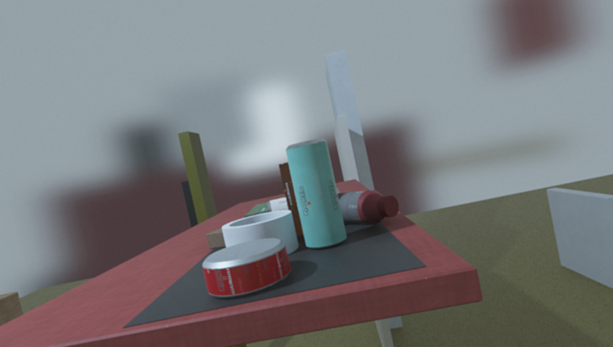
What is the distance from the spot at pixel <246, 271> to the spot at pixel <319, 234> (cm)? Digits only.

12.8

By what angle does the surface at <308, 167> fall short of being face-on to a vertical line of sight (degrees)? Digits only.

90

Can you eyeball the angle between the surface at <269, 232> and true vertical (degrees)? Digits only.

0

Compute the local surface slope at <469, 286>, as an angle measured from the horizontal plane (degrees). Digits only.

90

